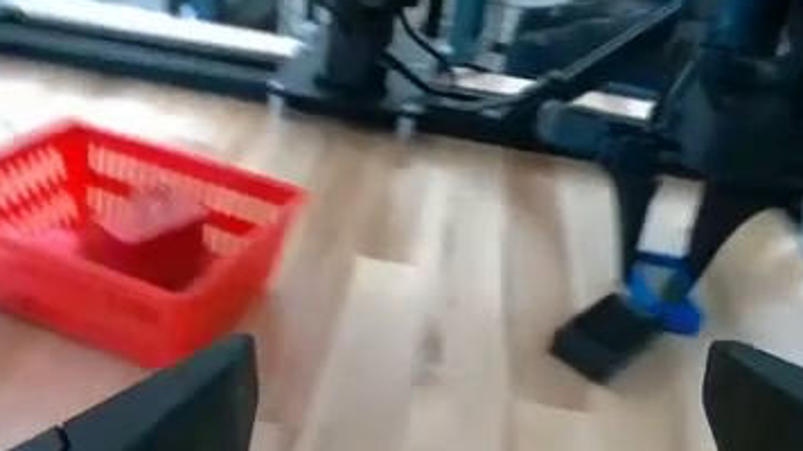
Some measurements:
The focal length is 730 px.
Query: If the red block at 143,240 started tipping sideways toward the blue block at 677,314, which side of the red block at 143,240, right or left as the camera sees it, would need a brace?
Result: Right.
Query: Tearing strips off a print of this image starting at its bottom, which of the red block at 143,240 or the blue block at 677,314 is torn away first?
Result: The blue block.
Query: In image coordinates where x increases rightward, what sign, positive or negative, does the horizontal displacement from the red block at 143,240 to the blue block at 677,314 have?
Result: Positive.
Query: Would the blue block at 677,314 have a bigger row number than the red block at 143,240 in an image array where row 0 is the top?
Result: Yes.
